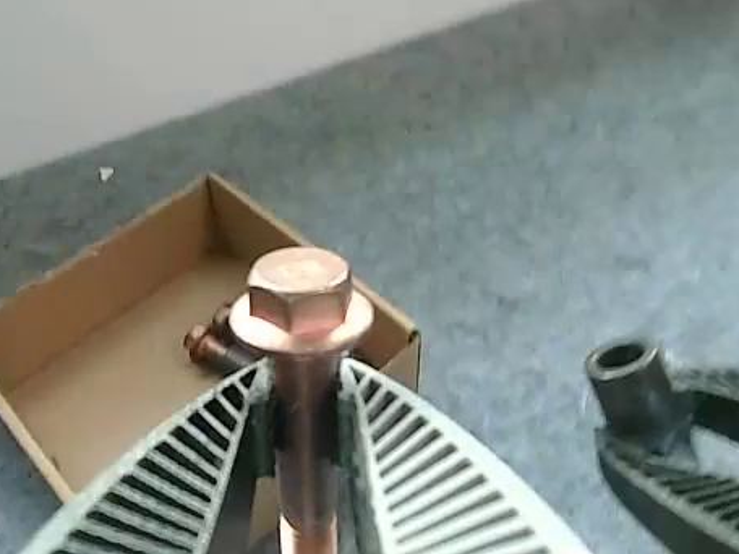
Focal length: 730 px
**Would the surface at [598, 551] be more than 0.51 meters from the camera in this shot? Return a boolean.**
False

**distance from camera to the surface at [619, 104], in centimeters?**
50 centimeters.

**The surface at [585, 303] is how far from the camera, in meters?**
0.39 meters.

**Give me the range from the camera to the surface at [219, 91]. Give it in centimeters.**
50 centimeters.

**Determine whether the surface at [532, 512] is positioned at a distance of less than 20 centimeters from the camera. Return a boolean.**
True

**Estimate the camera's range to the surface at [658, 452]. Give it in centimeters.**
18 centimeters.

